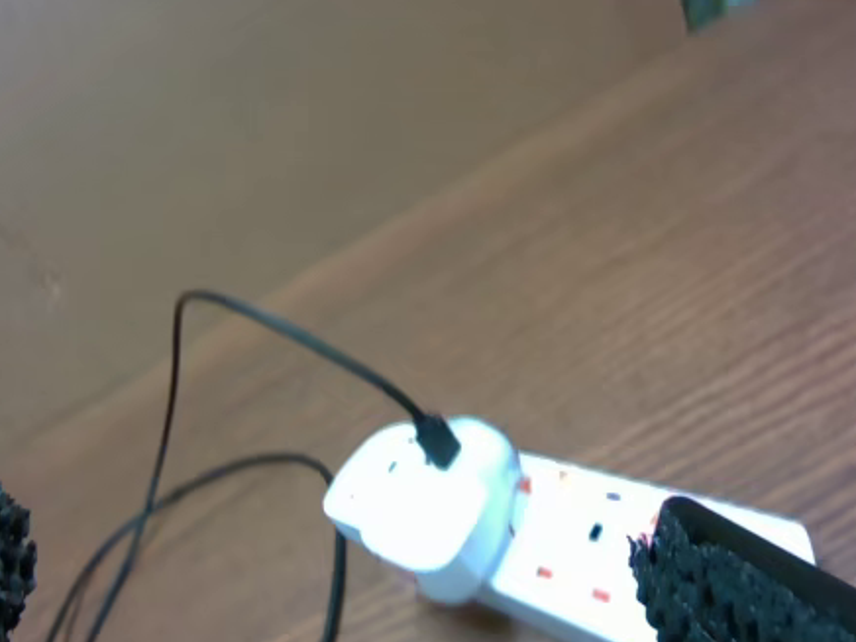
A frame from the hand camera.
fingertip distance (the white adaptor)	18 cm
